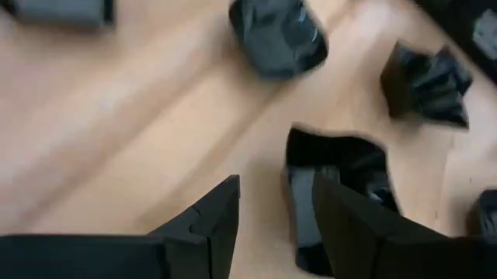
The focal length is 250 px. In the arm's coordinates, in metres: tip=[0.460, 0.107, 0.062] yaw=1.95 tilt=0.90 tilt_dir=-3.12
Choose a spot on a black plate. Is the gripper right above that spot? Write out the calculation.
Black plate: at (342, 166)
Where the gripper would land: (230, 208)
Offset right in the picture: about 0.063 m
Offset up in the picture: about 0.026 m
Picture right, in the arm's axes = (cos(yaw), sin(yaw)) = (cos(1.95), sin(1.95)) = (-0.370, 0.929)
Picture up, in the arm's axes = (-sin(yaw), cos(yaw)) = (-0.929, -0.370)
Move = offset right * picture right + offset up * picture up = 0.063 * (-0.370, 0.929) + 0.026 * (-0.929, -0.370) = (-0.047, 0.049) m
New position = tip + move = (0.460, 0.107) + (-0.047, 0.049) = (0.413, 0.156) m
Distance to move = sqrt((-0.047)^2 + 0.049^2) = 0.068 m
Lined up (within 0.02 m)? 0.068 >= 0.02, so no
